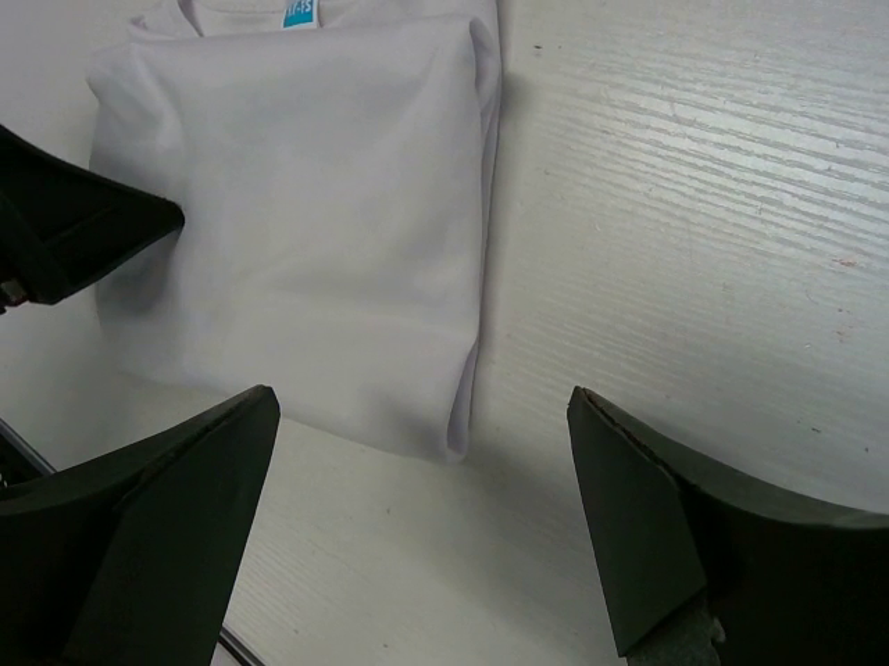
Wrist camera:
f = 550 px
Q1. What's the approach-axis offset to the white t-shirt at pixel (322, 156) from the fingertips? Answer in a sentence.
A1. For the fingertips to be even with the white t-shirt at pixel (322, 156), the arm must advance 13.6 cm.

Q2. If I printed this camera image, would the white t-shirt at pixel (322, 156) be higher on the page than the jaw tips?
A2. Yes.

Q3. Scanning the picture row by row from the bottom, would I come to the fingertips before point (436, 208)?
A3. Yes.

